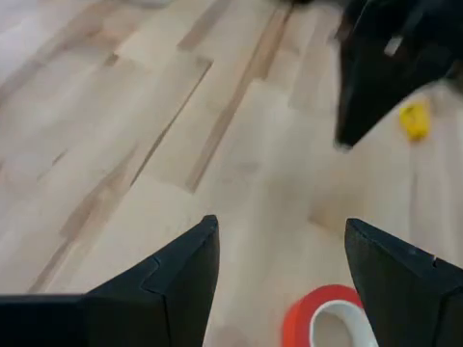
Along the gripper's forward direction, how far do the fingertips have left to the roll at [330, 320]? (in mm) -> 66
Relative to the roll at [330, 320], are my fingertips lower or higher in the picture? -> higher
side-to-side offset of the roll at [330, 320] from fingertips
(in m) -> right 0.040
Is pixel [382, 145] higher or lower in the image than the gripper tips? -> higher
